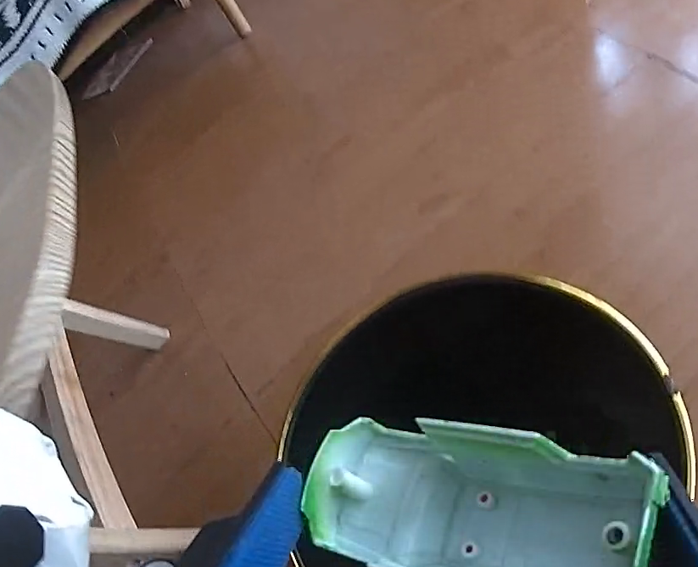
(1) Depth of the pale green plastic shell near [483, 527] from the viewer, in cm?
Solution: approximately 9.1 cm
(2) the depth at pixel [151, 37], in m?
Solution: approximately 1.524 m
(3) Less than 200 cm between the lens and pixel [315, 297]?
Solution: yes
